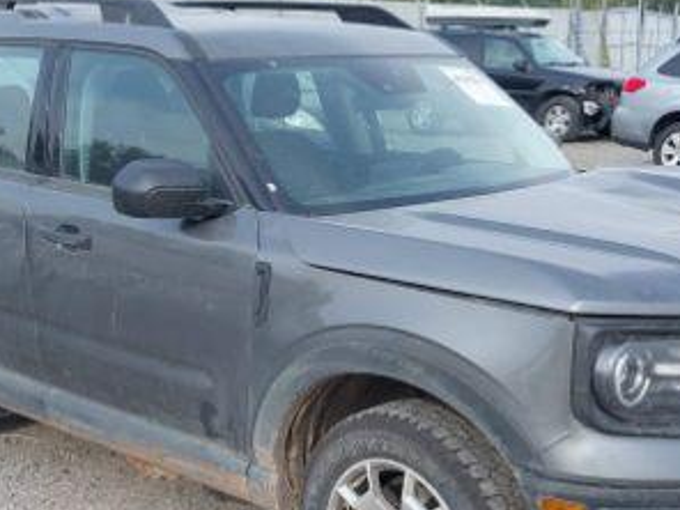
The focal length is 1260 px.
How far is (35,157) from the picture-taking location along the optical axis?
4630 millimetres

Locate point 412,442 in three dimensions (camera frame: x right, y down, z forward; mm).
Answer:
(195, 503, 3358)

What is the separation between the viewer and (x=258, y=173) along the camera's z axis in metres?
3.90

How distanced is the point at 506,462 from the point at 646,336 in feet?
1.59

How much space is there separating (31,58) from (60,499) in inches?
66.5

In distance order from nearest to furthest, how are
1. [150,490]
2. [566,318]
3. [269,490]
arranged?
[566,318], [269,490], [150,490]

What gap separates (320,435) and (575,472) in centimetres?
104

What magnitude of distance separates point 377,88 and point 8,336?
5.46 feet

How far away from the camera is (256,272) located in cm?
377

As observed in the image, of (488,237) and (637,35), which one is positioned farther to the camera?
(637,35)

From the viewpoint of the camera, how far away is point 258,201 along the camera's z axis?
385cm

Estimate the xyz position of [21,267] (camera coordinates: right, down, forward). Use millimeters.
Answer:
(-1155, 48, 4591)

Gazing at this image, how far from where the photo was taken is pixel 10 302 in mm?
4686

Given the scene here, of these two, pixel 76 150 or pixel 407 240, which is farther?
pixel 76 150

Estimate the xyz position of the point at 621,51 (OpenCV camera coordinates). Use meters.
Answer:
(8.07, -5.79, 36.68)

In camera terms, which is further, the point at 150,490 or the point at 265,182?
the point at 150,490

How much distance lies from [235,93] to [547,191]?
1077mm

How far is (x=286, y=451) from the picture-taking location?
151 inches

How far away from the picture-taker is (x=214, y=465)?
13.1 ft

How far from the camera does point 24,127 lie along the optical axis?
15.5 ft

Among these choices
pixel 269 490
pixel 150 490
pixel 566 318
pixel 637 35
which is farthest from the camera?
pixel 637 35

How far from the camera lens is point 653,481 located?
119 inches

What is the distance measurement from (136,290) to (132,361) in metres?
0.26
